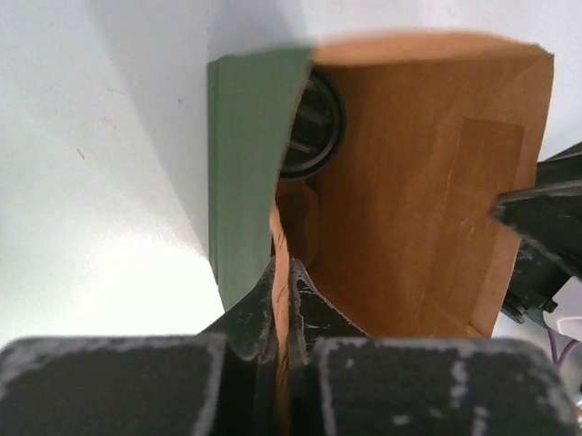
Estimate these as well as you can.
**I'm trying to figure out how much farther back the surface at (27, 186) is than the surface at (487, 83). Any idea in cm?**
15.5 cm

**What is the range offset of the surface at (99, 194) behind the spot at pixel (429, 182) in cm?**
13.2 cm

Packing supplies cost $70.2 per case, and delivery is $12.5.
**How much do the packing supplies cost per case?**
$70.2 per case

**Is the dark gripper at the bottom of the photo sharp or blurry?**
Somewhat blurry

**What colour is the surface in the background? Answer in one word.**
White

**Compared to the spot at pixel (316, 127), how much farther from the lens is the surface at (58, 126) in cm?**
6.2 cm

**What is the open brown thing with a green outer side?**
A cardboard or paper container

